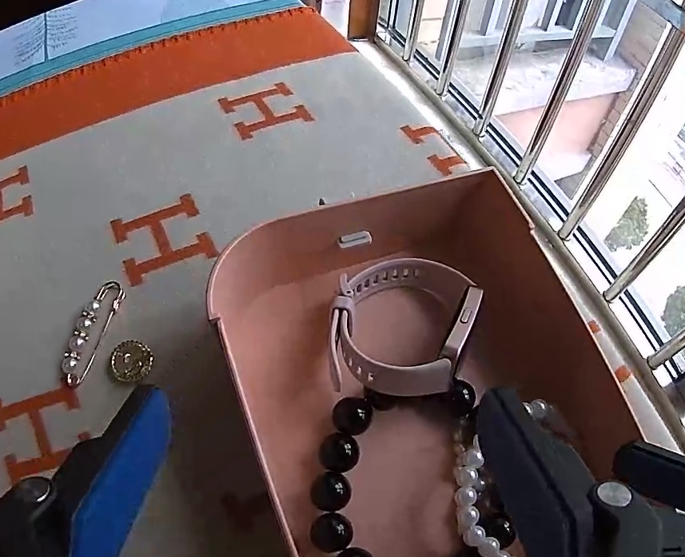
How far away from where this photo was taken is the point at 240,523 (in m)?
0.168

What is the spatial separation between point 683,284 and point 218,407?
584mm

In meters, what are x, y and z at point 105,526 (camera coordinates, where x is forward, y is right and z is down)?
(0.072, -0.041, 0.044)

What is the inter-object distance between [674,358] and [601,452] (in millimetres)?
531

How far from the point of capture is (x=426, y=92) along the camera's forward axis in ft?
2.857

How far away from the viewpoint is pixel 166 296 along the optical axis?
0.216 m

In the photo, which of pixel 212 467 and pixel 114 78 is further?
pixel 114 78

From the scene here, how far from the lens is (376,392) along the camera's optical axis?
185mm

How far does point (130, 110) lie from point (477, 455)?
279mm

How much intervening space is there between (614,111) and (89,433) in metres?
0.640

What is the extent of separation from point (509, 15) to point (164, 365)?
66.2 cm

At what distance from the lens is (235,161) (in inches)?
10.37

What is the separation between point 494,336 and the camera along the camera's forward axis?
213 mm

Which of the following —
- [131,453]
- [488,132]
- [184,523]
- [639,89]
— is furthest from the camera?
[488,132]

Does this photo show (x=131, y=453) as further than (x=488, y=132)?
No

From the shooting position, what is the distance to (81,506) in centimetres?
6.7

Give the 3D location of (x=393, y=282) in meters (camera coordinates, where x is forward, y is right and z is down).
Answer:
(0.222, 0.023, 0.002)

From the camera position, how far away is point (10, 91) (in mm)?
297

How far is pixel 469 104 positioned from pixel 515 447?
825 mm

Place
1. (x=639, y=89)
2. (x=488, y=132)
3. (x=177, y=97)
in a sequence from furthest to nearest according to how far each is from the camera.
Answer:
(x=488, y=132)
(x=639, y=89)
(x=177, y=97)

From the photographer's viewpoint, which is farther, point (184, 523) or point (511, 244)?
point (511, 244)

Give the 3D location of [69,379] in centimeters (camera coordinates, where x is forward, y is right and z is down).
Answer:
(18.7, -11.8, 4.5)

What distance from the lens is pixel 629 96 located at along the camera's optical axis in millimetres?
501
